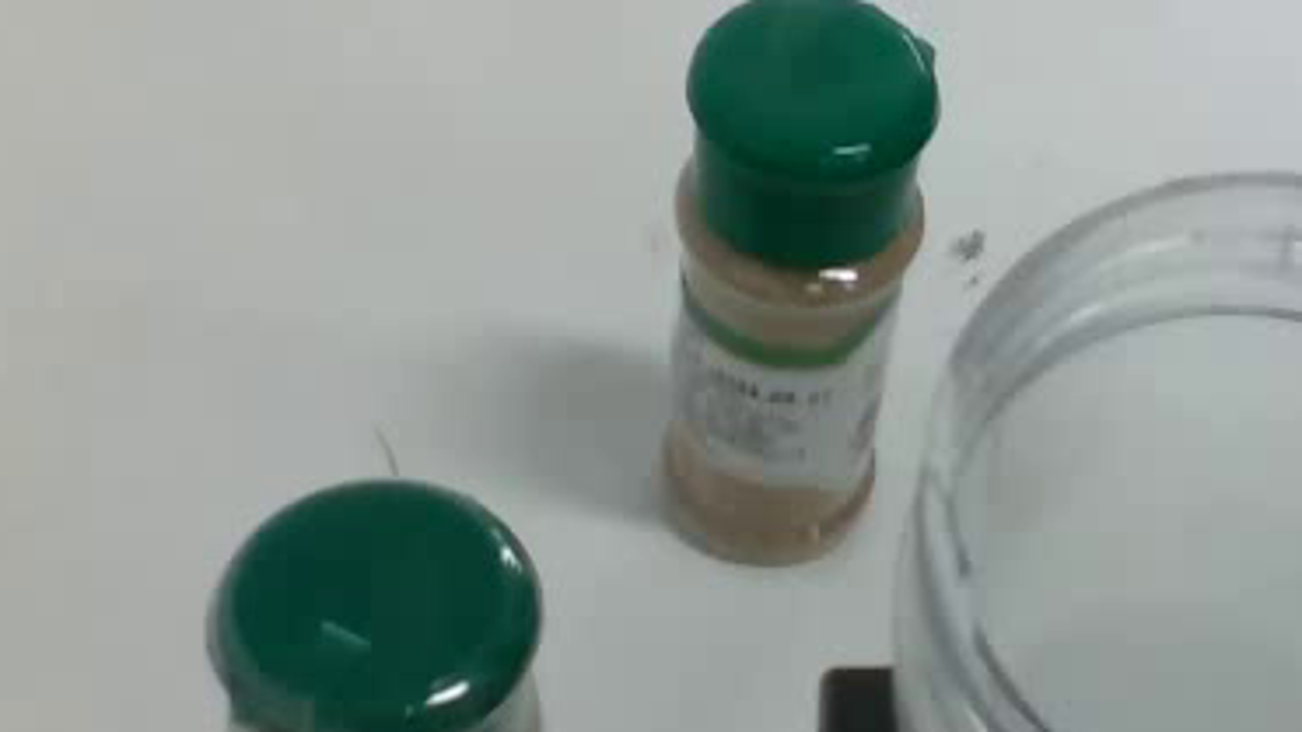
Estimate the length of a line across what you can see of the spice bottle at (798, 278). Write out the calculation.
True size: about 3.2 cm
Edge pixels: (684, 267), (896, 288)
Size in the image = sqrt((896 - 684)^2 + (288 - 267)^2) = 213 px
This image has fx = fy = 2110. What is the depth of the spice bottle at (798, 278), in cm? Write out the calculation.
Distance from the camera = focal length * true size / size in the image = 2110 * 3.2 / 213 = 31.7 cm
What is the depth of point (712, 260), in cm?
31.5
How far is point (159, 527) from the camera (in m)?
0.36
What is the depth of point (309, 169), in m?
0.41
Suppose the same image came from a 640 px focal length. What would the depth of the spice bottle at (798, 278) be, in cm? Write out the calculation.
Distance from the camera = focal length * true size / size in the image = 640 * 3.2 / 213 = 9.6 cm
